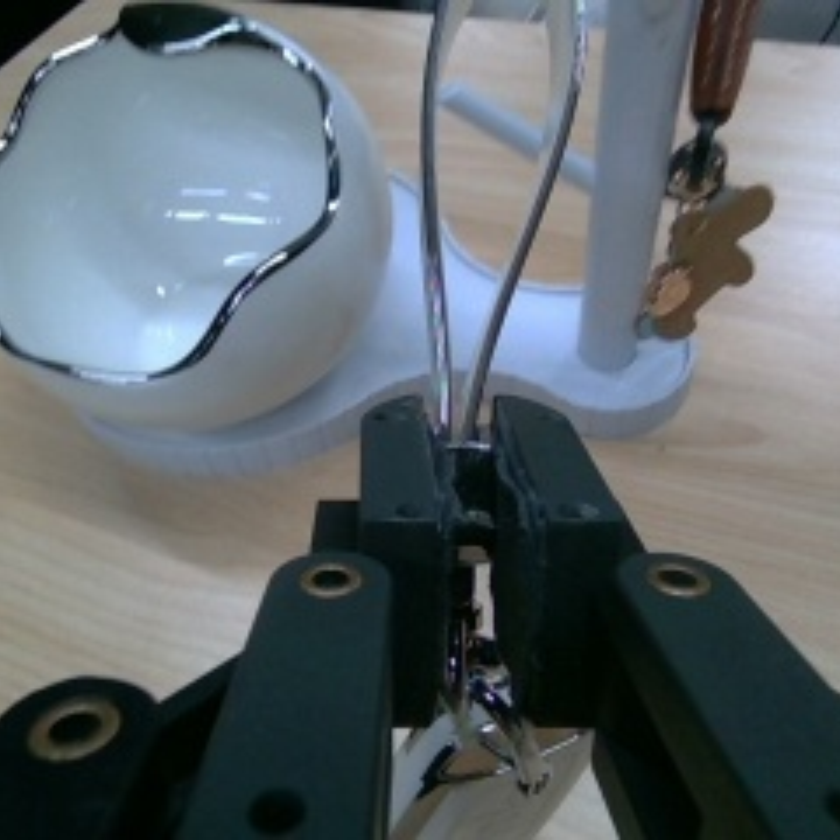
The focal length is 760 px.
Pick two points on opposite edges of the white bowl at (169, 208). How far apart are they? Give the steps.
Real size ≈ 12.0 cm
Edge pixels: (66, 397), (299, 48)
Size in the image = √((299 - 66)² + (397 - 48)²) = 420 px
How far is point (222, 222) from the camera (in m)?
0.279
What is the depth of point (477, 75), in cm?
40.1
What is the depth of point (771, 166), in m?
0.328
